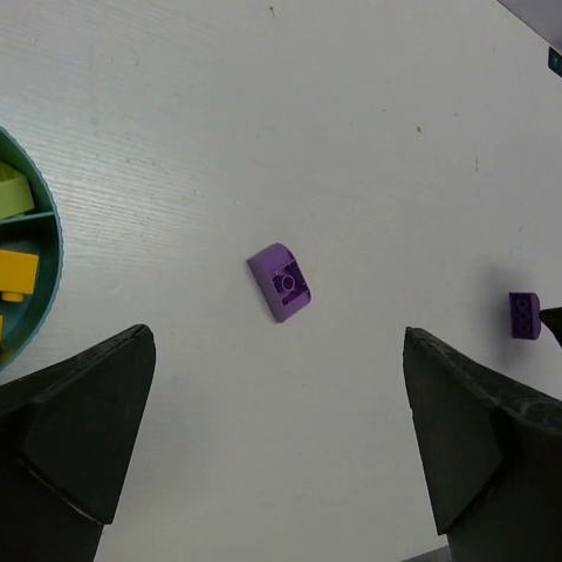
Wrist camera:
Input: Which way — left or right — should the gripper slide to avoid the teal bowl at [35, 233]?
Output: right
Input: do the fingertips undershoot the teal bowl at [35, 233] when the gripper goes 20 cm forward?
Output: no
